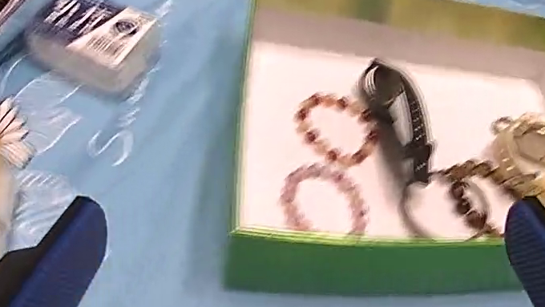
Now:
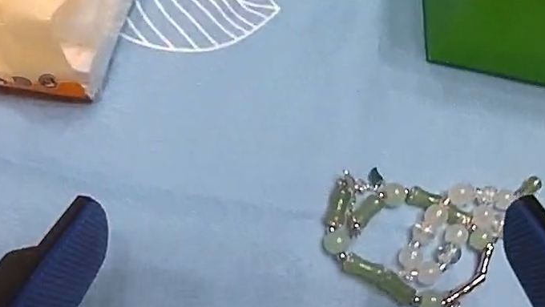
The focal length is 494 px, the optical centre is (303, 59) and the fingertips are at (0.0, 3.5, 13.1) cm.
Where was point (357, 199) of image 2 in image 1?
out of view
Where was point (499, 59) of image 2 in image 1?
[280, 287]
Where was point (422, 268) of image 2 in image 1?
out of view
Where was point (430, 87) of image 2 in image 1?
out of view
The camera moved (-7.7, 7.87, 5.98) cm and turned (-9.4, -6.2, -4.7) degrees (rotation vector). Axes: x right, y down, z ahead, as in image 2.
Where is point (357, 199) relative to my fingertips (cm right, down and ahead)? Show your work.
Same point in image 1: out of view, so can't triangulate
Depth ≈ 16.2 cm
Right of the camera = (x - centre x) * depth / focal length = (357 - 303) * 16.2 / 494 = 1.8 cm
Down from the camera = (y - centre y) * depth / focal length = (199 - 59) * 16.2 / 494 = 4.6 cm
Offset = (right, down, depth) - fingertips = (1.8, 4.6, 16.2) - (0.0, 3.5, 13.1) = (1.8, 1.1, 3.1) cm
Would the fingertips close on that exact spot? no
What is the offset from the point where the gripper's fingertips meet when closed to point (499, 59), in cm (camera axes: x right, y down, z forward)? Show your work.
Same point in image 1: (280, 287)
Lens distortion: too large to triangulate
Depth ≈ 19.8 cm
Right of the camera ≈ 8.3 cm
Down from the camera ≈ 0.0 cm
Offset = (right, down, depth) - fingertips = (8.3, 0.0, 19.8) - (0.0, 3.5, 13.1) = (8.3, -3.5, 6.7) cm
Would the fingertips close on that exact spot? no
